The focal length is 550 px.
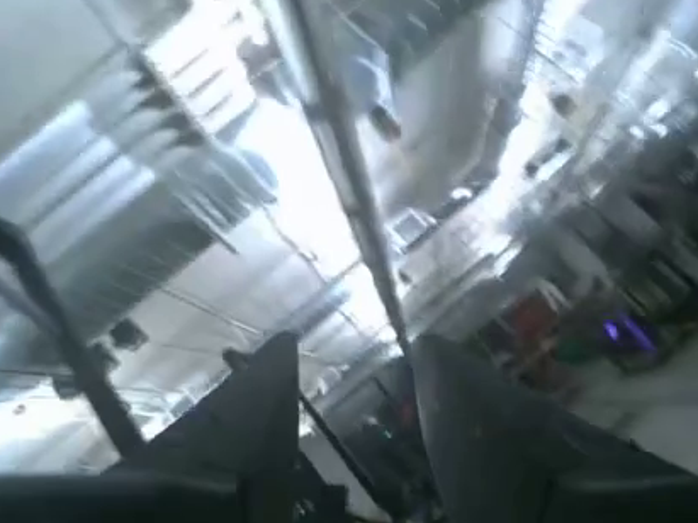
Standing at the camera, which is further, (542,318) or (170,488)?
(542,318)

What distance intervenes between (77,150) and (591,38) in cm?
272.3

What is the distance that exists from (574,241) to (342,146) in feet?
8.31

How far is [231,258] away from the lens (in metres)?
3.00

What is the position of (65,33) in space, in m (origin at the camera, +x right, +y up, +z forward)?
(-0.853, 0.687, 1.609)

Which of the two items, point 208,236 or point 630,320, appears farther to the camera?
point 630,320

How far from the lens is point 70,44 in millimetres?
1646

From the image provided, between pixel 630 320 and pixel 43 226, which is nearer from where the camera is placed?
pixel 43 226

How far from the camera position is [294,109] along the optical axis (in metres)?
2.39

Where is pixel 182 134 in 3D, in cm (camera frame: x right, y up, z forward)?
(-66.8, 50.6, 217.9)

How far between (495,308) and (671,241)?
1.36 m

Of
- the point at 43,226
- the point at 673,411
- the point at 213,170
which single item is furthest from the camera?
the point at 673,411

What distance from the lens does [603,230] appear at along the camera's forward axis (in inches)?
169.58

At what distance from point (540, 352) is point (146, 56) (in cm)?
356.1

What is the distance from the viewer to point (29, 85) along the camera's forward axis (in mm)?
1679

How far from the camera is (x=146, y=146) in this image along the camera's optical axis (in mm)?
2130

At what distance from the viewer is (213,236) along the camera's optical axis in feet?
9.07

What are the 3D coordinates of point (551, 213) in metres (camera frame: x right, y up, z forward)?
(1.537, 0.370, 4.311)

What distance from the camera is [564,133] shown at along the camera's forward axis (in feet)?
12.19

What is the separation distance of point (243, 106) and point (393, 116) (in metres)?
0.93

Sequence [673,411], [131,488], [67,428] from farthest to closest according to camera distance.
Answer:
1. [673,411]
2. [67,428]
3. [131,488]

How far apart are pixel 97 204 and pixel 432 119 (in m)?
1.78

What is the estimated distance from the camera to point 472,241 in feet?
13.40
